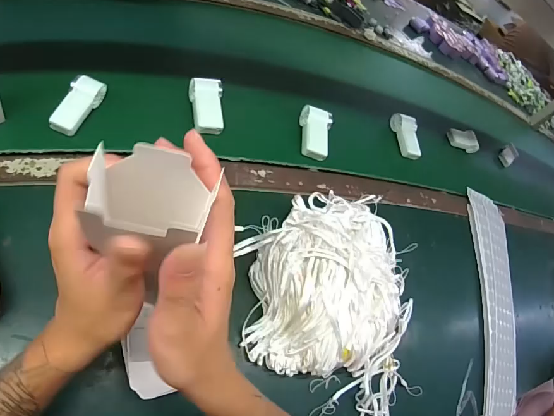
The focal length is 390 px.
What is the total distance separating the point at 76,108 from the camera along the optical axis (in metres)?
0.47

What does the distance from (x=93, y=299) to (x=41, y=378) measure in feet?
0.29

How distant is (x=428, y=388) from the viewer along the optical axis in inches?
21.73

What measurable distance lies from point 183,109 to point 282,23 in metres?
0.39

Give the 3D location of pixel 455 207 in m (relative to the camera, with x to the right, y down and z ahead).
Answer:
(0.381, -0.016, 0.767)

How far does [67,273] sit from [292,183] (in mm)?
414

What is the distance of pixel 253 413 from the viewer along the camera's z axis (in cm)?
26.4

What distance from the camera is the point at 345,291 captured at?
18.42 inches

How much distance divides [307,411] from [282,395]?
0.141 ft

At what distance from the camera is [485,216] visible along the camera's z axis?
0.79 meters

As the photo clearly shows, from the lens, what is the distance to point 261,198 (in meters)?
0.55

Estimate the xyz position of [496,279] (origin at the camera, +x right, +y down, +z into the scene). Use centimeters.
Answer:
(47.1, 12.5, 71.9)

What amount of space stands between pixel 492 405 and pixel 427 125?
610 mm

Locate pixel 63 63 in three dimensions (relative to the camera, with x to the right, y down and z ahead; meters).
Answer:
(-0.345, -0.264, 0.563)

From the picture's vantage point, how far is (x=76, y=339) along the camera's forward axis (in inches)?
8.54

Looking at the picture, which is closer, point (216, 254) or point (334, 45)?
point (216, 254)

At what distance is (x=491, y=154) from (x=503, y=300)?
468mm

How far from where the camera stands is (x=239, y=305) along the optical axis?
469 millimetres

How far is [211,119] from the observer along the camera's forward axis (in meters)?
0.56
